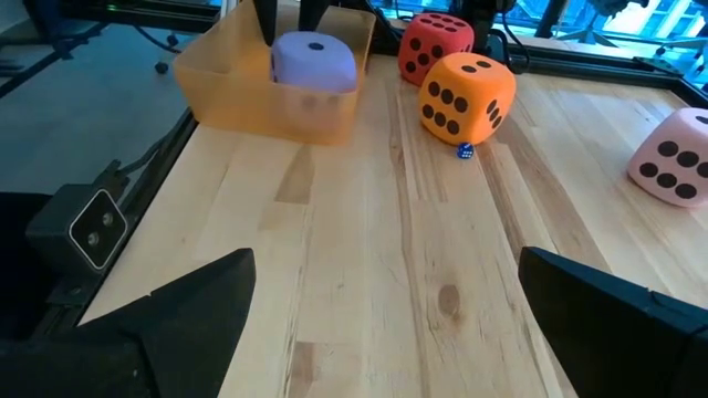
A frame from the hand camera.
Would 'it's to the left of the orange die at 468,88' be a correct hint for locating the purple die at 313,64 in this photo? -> yes
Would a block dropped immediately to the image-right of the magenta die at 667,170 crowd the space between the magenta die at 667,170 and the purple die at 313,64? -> no
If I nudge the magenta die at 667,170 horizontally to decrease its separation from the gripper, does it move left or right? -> left
